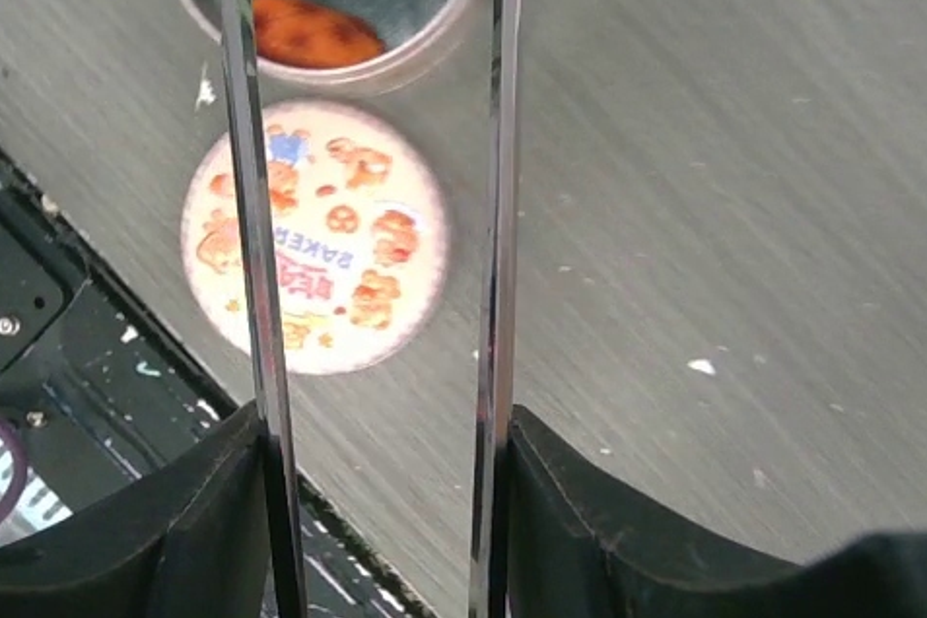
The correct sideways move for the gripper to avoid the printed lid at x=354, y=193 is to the right.
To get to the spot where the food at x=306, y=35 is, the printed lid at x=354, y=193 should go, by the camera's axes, 2.0 centimeters left, 6.4 centimeters up and 3.0 centimeters back.
